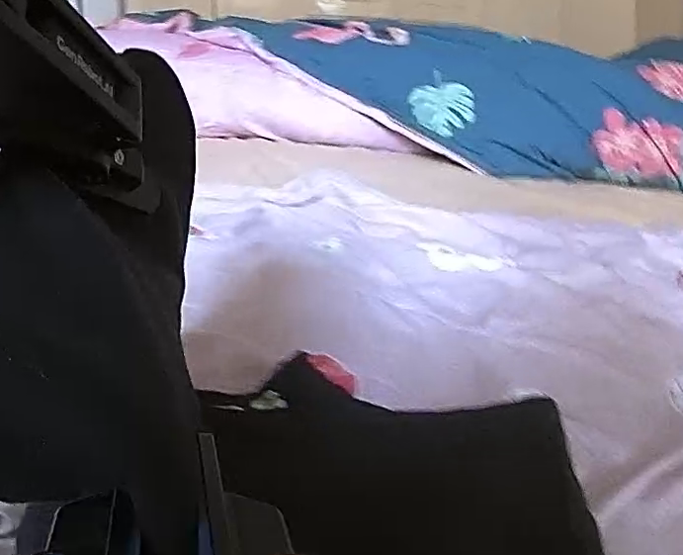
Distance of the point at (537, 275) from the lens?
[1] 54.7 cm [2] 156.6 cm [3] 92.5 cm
1
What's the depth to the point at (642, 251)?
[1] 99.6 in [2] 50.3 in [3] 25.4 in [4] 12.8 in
3
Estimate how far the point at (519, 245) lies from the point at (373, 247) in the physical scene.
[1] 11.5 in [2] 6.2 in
2
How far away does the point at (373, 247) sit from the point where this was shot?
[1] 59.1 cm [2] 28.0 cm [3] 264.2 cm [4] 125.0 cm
1
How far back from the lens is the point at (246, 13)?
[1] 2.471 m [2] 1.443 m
1
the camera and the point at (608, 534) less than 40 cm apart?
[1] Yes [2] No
1
